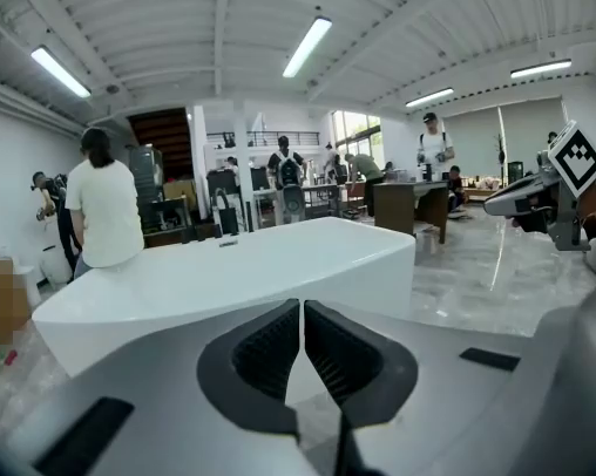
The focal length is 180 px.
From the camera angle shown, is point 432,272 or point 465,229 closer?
point 432,272

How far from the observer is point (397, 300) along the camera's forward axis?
63.9 centimetres

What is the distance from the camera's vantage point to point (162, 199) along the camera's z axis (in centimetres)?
263.0

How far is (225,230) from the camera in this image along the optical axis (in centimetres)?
272.6

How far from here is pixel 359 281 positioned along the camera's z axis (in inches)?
20.37

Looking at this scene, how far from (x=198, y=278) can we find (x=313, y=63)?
3.311 m

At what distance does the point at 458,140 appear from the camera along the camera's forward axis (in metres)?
3.468

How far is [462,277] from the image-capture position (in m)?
1.098

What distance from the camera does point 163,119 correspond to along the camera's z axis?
2.550 m

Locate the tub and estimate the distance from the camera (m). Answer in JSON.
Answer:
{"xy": [217, 286], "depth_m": 0.477}

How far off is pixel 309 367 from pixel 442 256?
1.701m

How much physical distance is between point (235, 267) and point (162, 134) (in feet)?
13.348

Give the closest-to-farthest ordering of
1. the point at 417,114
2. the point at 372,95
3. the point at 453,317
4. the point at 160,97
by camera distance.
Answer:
the point at 453,317, the point at 160,97, the point at 372,95, the point at 417,114

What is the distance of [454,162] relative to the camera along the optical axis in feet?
12.519

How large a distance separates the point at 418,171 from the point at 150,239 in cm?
381.0

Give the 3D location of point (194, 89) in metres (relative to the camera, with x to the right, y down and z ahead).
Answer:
(-1.837, -2.503, 2.174)

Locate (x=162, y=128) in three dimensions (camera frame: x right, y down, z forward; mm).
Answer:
(-2866, -2193, 2740)
